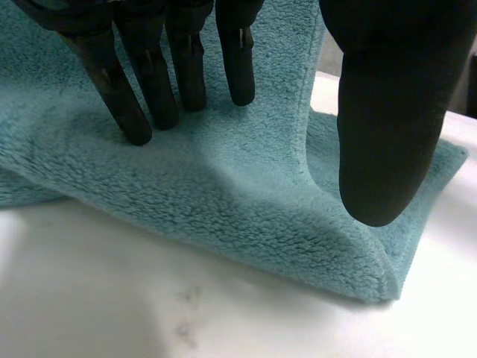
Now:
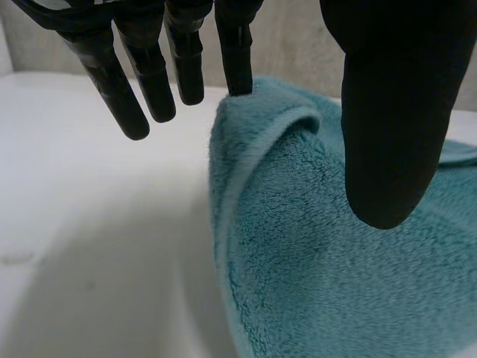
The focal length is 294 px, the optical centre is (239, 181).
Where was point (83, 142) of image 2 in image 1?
out of view
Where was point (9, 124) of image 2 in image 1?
out of view
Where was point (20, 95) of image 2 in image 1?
out of view
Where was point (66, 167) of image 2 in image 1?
out of view
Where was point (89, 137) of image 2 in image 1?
out of view
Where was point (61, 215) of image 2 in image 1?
out of view
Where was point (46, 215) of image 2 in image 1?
out of view
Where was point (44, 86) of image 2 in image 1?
out of view
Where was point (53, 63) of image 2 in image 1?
out of view
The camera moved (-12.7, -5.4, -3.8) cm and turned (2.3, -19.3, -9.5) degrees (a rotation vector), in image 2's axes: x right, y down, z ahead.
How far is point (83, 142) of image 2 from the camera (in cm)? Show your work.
Same point in image 1: out of view, so can't triangulate
Estimated depth ≈ 36.9 cm
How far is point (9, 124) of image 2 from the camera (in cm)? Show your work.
Same point in image 1: out of view, so can't triangulate
Estimated depth ≈ 38.9 cm
